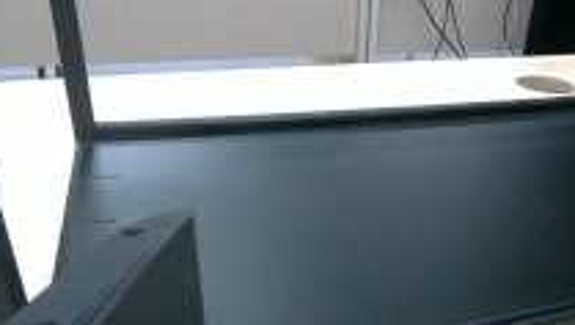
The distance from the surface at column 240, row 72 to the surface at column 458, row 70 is 6.3 inches.
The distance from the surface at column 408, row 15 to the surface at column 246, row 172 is 53.2 inches.
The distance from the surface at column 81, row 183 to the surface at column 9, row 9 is 47.2 inches.
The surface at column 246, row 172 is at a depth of 10.3 inches.
